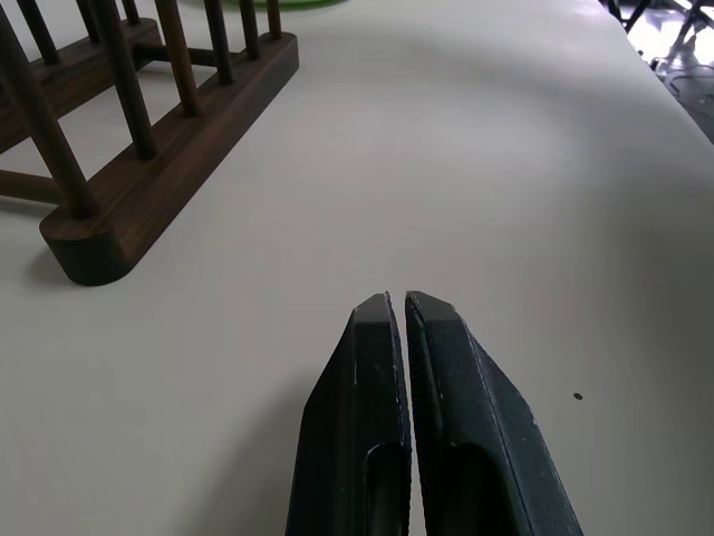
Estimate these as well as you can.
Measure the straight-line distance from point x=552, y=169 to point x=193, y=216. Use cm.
~16.5 centimetres
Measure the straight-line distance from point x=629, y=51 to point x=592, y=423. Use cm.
~34.6 centimetres
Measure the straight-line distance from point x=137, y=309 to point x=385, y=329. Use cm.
~9.8 centimetres
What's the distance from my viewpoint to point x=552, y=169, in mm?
Maybe 210 millimetres.
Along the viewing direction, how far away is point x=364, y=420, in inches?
It's about 2.4 inches away.
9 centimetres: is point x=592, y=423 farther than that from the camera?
Yes.
